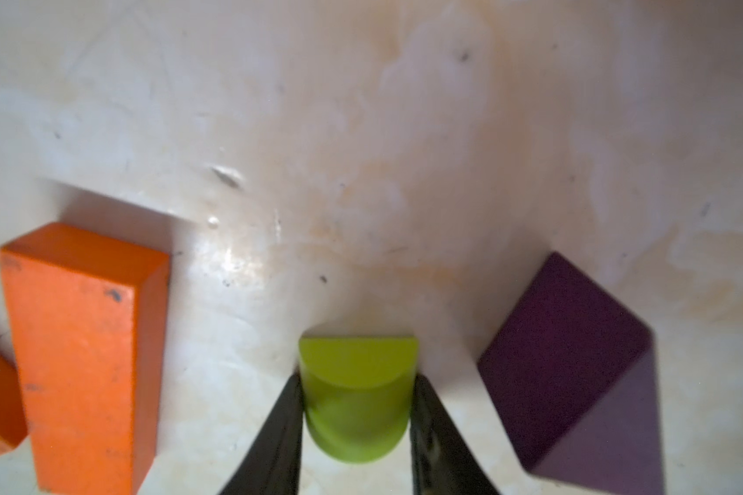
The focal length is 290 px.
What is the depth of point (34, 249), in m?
0.066
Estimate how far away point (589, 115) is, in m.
0.067
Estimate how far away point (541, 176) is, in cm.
7.2
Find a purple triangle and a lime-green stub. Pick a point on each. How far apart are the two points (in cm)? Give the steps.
Purple triangle: pixel (569, 369), depth ≈ 6.7 cm
Lime-green stub: pixel (357, 393), depth ≈ 8.0 cm
Offset across the image ≈ 4.9 cm
Depth offset = 8.0 - 6.7 = 1.3 cm
Distance = √(offset across the image² + depth offset²) = √(4.9² + 1.3²) = 5.1 cm
